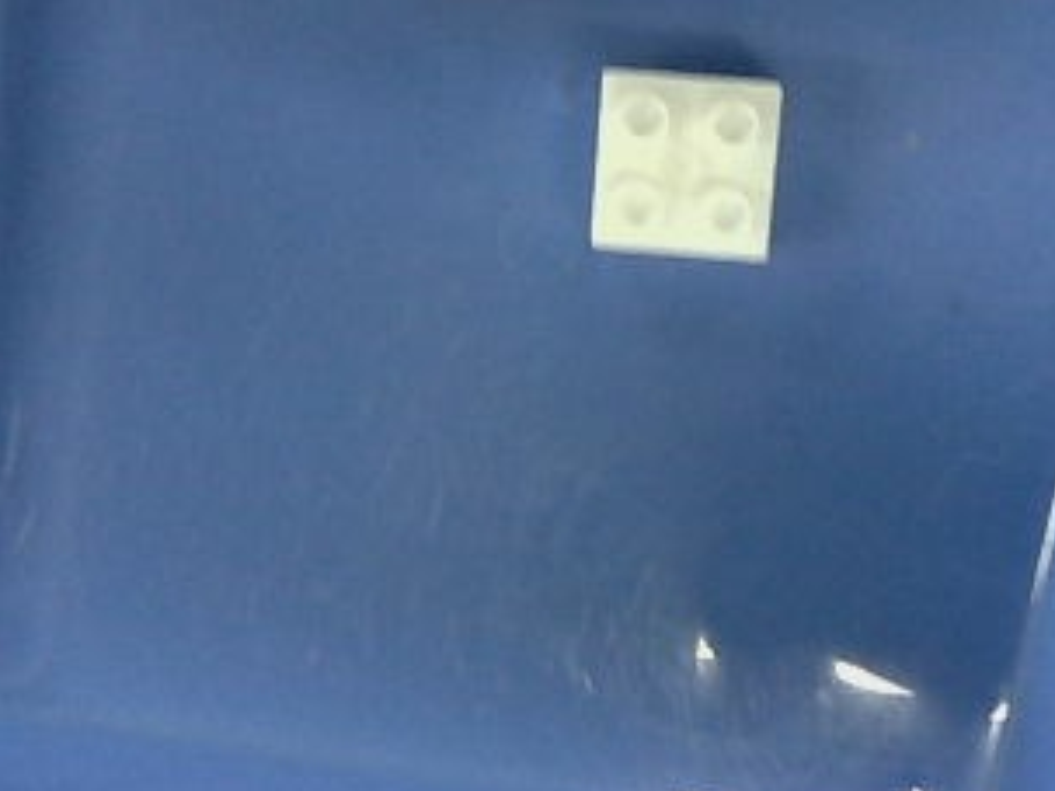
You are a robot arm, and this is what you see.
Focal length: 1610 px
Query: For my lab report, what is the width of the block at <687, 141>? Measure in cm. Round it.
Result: About 3 cm
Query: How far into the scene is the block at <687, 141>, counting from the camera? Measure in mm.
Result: About 287 mm
